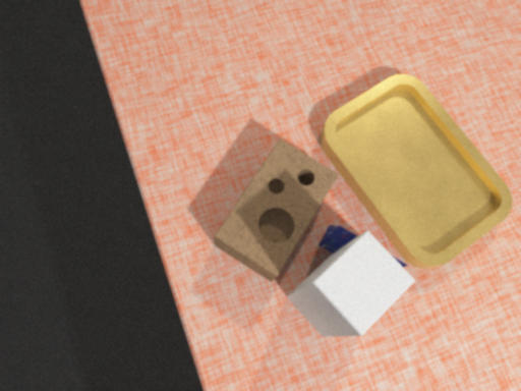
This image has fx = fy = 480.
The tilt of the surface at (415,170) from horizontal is 0°.
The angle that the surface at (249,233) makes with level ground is 0°.
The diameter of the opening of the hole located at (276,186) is 0.011 metres.
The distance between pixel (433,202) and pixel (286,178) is 0.119 metres.
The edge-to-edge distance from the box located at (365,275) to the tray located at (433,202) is 0.042 metres.
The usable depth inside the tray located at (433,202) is 0.008 metres.
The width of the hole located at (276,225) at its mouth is 0.024 metres.
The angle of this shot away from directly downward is 17°.
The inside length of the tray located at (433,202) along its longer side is 0.122 metres.
